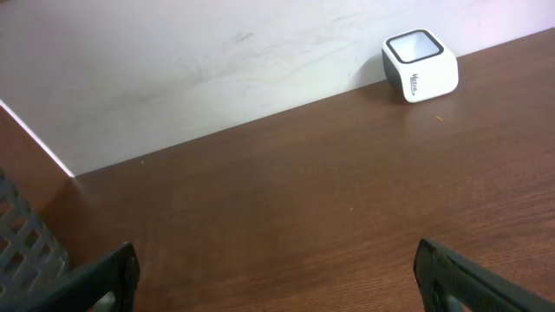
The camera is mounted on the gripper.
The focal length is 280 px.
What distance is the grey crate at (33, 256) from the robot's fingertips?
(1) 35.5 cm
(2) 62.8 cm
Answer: 1
